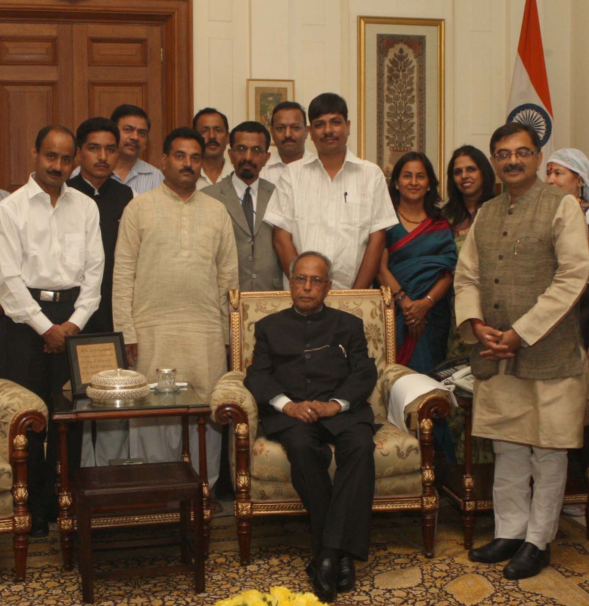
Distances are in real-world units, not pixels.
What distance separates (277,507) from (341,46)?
3766mm

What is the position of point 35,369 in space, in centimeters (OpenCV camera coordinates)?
(-111, 29, 349)

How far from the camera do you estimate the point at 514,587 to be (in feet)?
9.68

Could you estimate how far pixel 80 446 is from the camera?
11.9 ft

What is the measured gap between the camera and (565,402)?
10.0 feet

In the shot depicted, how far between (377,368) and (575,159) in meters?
1.40

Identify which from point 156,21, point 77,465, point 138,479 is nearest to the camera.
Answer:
point 138,479

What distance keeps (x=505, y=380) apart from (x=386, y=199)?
122 centimetres

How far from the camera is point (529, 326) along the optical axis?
3.03 m

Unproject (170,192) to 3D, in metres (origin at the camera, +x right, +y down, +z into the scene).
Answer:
(-0.57, -0.51, 3.75)

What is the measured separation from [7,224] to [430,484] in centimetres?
206

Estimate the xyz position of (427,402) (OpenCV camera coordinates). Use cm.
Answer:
(53, 39, 322)

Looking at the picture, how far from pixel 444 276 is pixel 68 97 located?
3142mm

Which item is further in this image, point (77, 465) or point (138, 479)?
point (77, 465)

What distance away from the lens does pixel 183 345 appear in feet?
12.1

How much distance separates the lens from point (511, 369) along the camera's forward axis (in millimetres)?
3148

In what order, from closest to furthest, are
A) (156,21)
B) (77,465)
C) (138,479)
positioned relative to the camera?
(138,479)
(77,465)
(156,21)

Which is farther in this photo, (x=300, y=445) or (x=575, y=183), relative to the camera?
(x=575, y=183)

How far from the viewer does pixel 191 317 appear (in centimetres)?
370

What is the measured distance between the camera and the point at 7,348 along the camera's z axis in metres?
3.51

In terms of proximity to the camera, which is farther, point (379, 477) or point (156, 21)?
point (156, 21)

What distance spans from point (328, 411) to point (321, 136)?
1.48 m

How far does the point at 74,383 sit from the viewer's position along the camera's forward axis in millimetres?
3248
